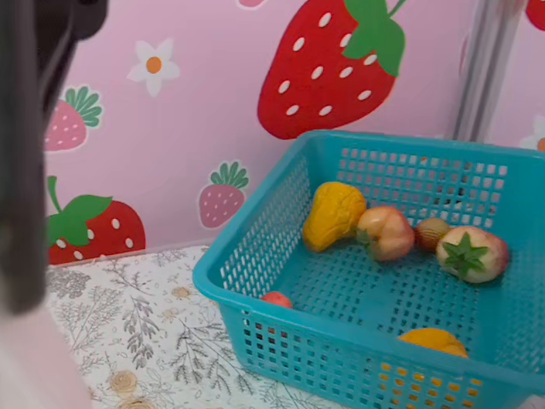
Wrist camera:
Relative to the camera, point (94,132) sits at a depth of 63.4 cm.
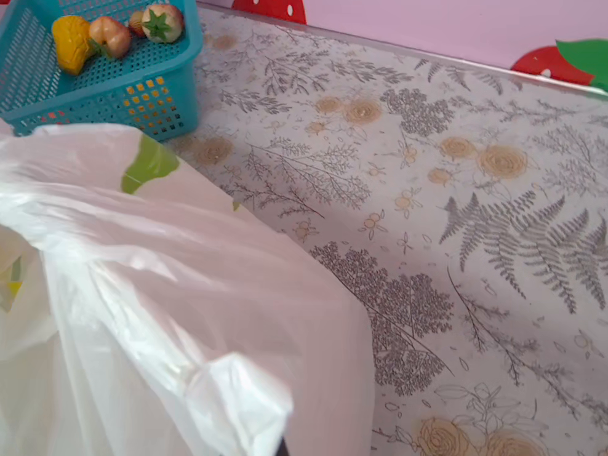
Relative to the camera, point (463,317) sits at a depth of 32.1 cm.
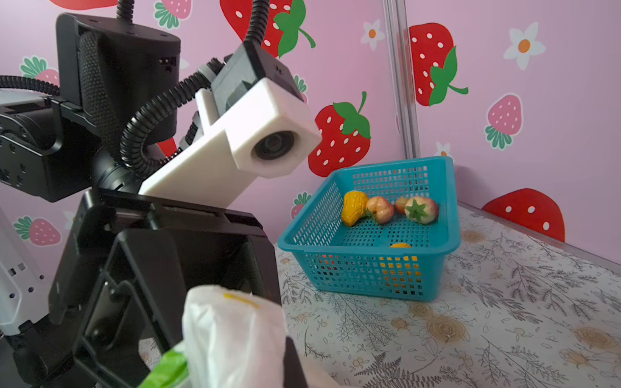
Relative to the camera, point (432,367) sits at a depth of 35.3 cm.
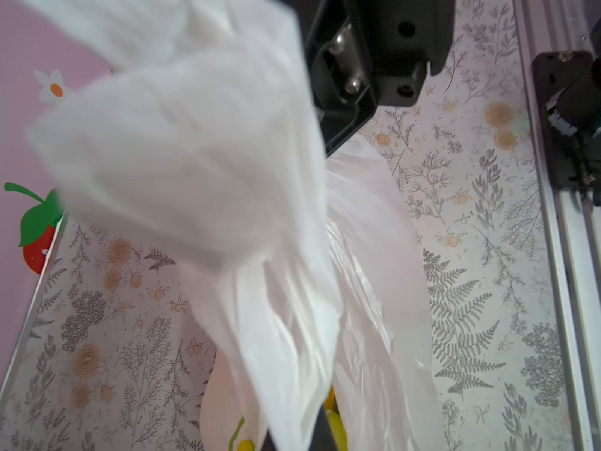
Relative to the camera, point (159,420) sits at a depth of 31.2 cm.
